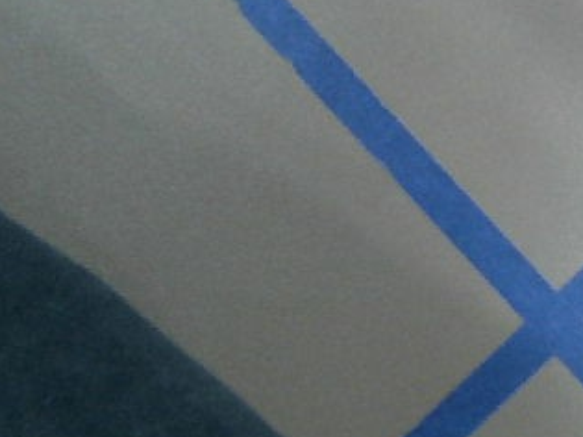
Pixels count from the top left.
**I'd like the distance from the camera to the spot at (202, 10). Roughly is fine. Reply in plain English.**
20 centimeters, roughly.

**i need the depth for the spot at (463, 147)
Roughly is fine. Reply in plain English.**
Its depth is about 19 centimeters.

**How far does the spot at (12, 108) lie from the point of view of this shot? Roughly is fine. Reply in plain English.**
Roughly 20 centimeters.

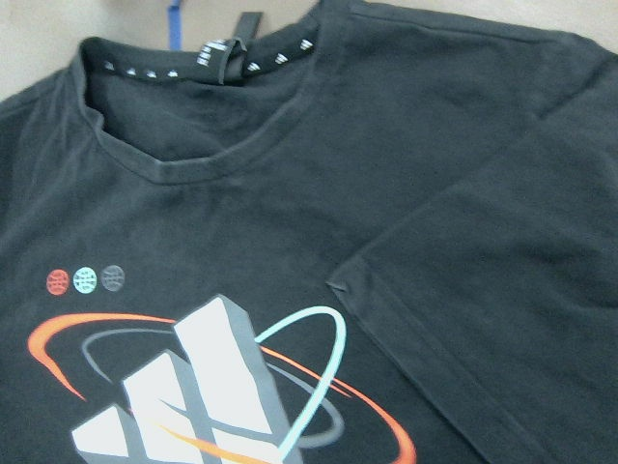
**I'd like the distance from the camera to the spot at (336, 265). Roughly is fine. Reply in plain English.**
26 centimeters, roughly.

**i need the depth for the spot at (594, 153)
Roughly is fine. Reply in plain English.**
Its depth is about 23 centimeters.

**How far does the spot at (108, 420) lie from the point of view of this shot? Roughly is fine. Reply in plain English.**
Roughly 29 centimeters.

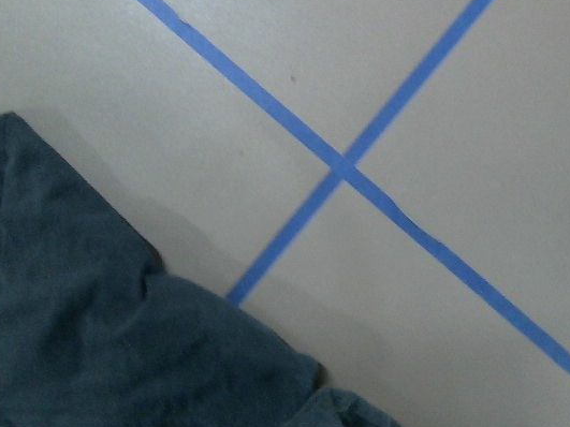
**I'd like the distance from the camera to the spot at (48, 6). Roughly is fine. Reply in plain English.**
31 centimeters, roughly.

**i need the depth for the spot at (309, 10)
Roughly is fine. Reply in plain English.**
Its depth is about 30 centimeters.

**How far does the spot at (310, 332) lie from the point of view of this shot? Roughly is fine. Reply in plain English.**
Roughly 30 centimeters.

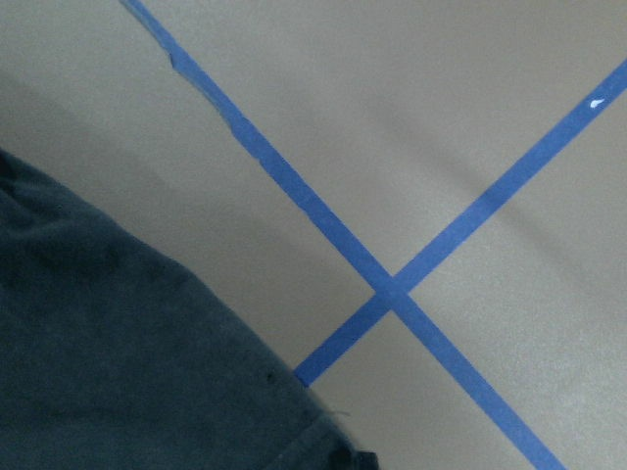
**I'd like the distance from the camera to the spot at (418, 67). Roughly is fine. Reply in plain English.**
21 centimeters, roughly.

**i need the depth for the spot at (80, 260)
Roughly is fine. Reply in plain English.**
Its depth is about 19 centimeters.

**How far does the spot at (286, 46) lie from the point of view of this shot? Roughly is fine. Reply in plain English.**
Roughly 21 centimeters.

